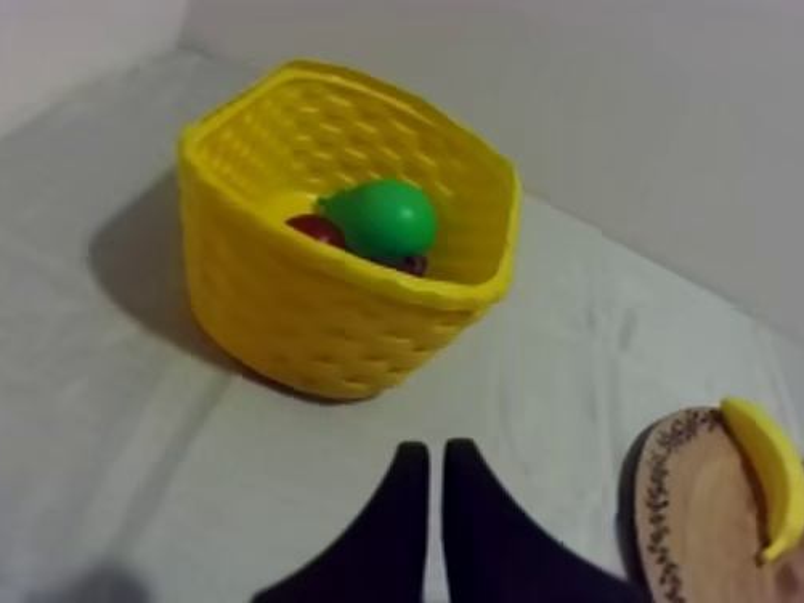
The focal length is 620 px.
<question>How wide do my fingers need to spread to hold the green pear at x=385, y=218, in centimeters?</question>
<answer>About 6.5 cm.</answer>
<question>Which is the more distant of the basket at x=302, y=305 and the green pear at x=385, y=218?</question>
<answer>The green pear is the more distant one.</answer>
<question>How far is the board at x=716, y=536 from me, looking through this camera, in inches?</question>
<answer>Close to 14.6 in.</answer>
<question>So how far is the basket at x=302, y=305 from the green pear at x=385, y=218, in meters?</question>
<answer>Best guess: 0.135 m.</answer>
